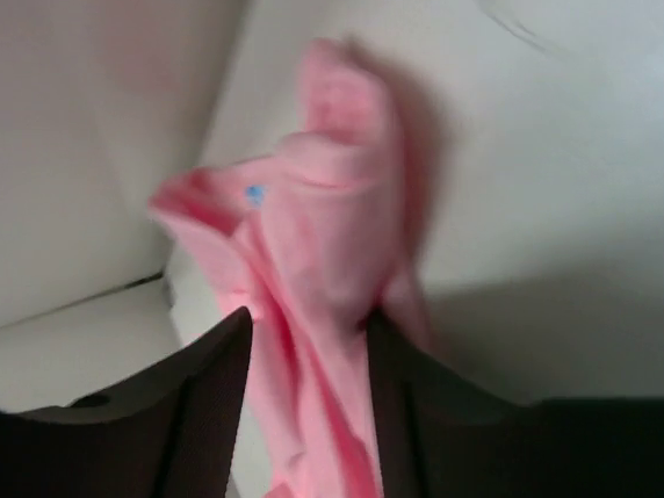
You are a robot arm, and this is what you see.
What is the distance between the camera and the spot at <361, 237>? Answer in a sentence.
That's 12.0 cm.
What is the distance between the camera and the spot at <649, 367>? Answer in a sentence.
That's 7.4 cm.
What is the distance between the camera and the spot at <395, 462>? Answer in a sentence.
That's 9.0 cm.
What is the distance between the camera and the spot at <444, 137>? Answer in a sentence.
That's 10.0 cm.
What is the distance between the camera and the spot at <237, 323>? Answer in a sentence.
That's 12.6 cm.
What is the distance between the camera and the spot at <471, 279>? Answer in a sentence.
That's 10.4 cm.
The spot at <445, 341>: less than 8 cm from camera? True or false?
false
